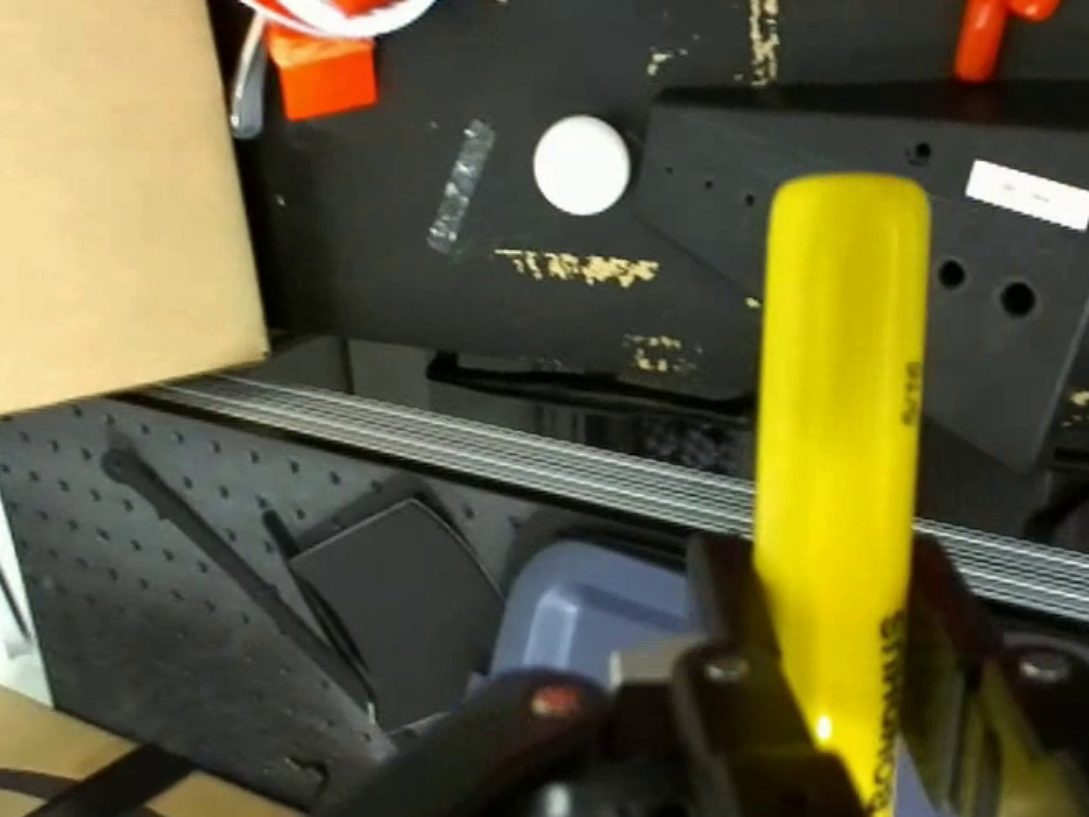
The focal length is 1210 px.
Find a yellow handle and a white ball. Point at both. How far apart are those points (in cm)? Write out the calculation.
Yellow handle: pixel (840, 415), depth ~ 14.5 cm
White ball: pixel (582, 166), depth ~ 50.0 cm
Gap across the image ~ 12.7 cm
Depth gap = 50.0 - 14.5 = 35.5 cm
Distance = sqrt(gap across the image**2 + depth gap**2) = sqrt(12.7**2 + 35.5**2) = 37.7 cm
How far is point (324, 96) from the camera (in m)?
0.564
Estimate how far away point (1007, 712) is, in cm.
12.1
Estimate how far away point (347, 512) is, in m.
0.570
